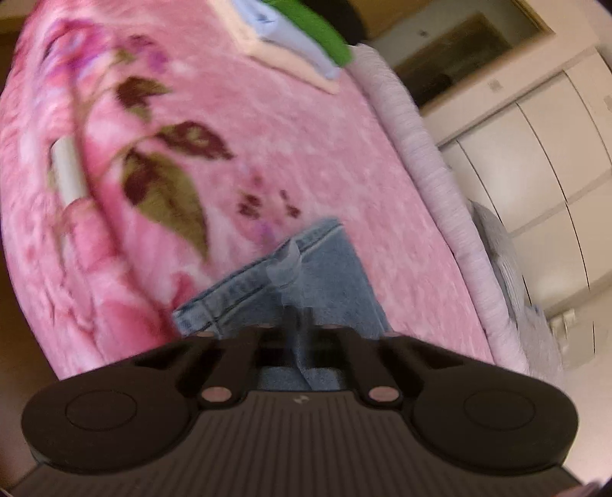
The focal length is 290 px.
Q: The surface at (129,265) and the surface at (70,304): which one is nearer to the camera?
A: surface at (70,304)
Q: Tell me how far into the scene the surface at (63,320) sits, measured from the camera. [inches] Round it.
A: 4
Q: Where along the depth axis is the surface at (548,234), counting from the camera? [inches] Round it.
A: 62
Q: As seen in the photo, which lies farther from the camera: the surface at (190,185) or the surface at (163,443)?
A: surface at (190,185)
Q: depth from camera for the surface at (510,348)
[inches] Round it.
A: 30
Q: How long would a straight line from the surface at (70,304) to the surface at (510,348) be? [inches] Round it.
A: 44
